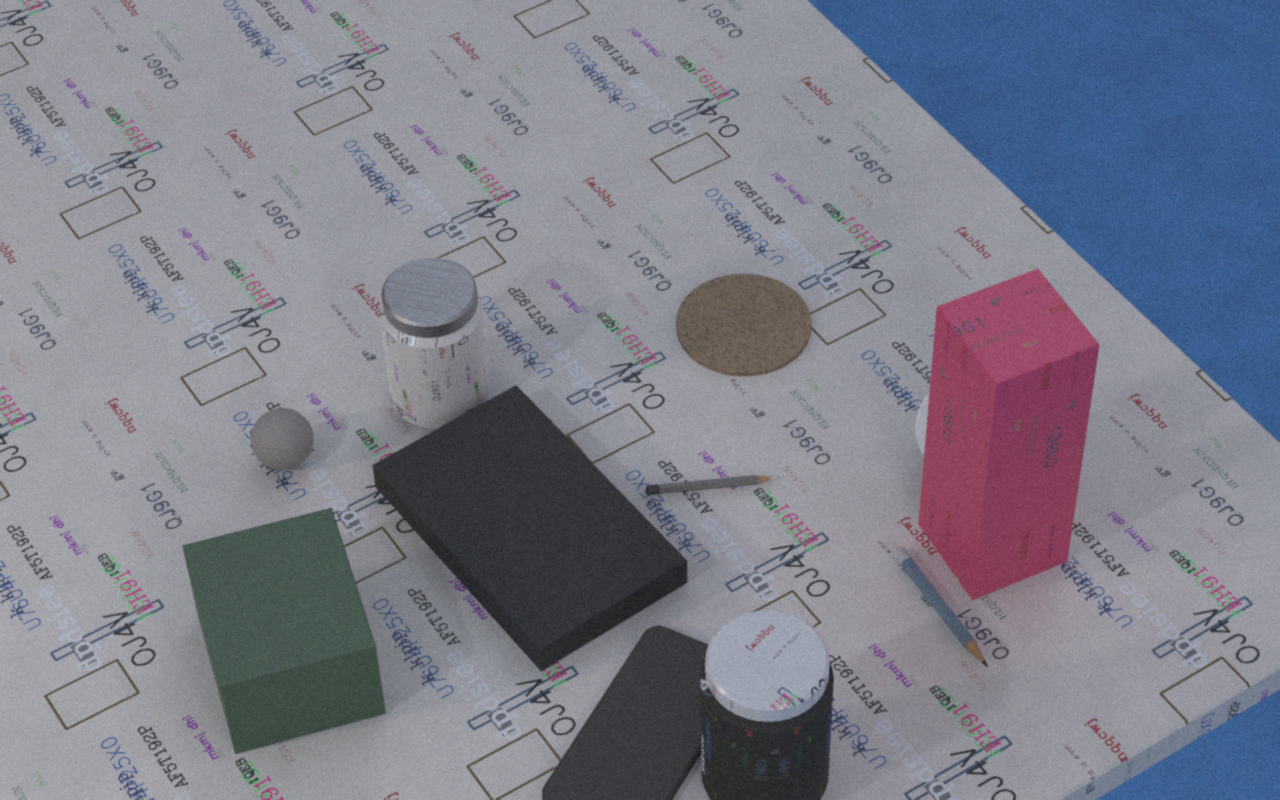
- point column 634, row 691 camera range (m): 1.82
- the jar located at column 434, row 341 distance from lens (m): 1.91
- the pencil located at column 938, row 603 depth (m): 1.86
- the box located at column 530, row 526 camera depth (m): 1.89
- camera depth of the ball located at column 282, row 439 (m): 1.93
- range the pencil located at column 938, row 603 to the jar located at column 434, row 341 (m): 0.38
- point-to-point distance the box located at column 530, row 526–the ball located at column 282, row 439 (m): 0.18
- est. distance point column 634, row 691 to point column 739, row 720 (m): 0.15
